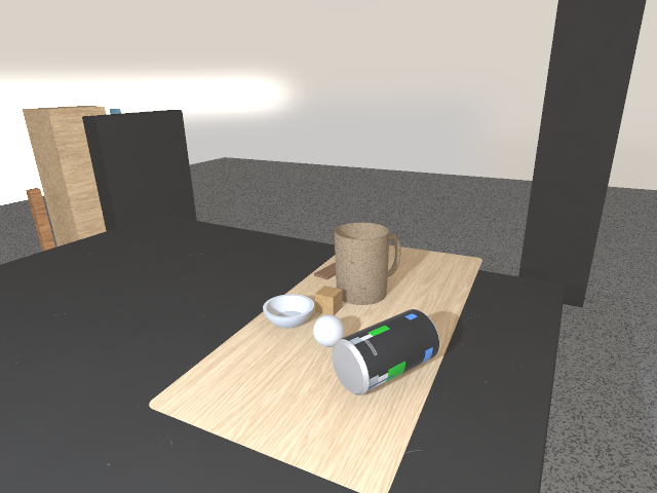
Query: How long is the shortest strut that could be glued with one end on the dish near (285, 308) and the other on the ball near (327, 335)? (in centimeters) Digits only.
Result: 3.1
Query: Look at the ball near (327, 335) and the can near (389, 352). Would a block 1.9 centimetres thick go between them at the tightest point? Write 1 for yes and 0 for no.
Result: 1
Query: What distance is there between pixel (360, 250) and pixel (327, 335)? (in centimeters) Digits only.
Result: 15.5
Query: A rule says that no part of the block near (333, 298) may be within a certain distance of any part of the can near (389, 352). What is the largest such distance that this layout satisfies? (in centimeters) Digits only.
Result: 11.9
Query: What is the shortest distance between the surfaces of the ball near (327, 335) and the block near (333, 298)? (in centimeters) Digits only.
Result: 5.6
